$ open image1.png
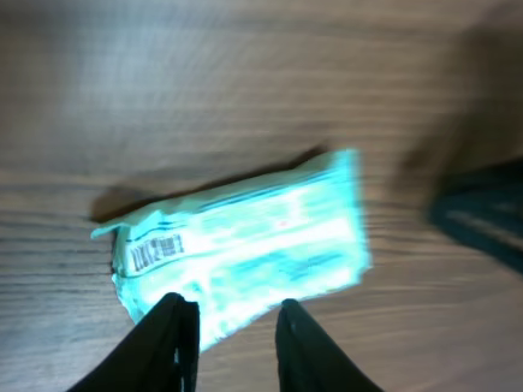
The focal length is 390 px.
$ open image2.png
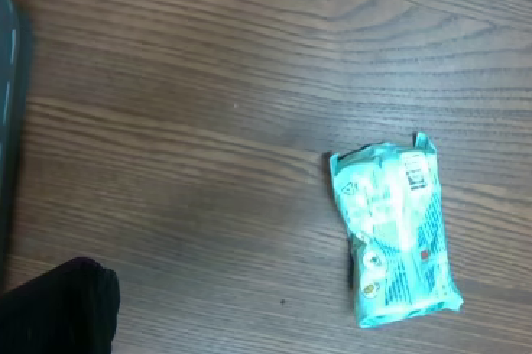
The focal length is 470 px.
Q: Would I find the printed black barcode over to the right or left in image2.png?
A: right
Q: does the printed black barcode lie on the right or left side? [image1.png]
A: left
